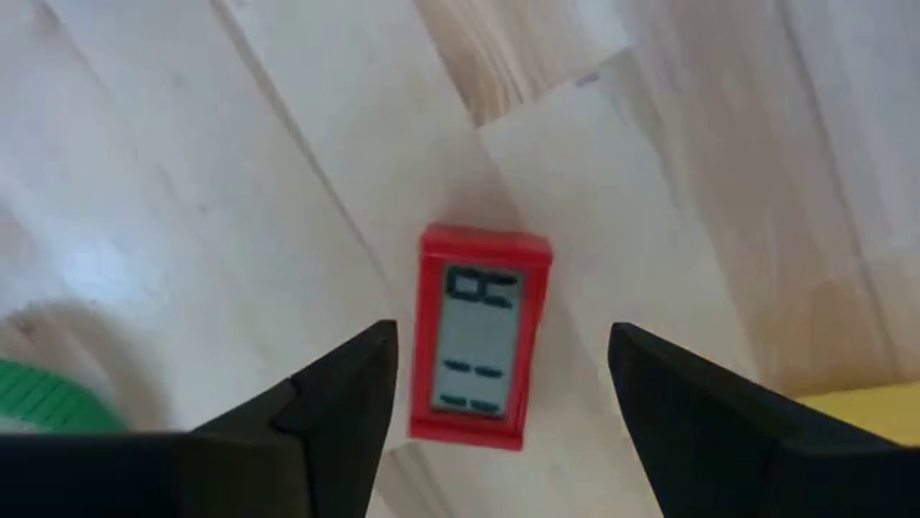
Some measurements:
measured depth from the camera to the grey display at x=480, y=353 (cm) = 13.1
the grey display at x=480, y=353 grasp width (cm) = 2.1
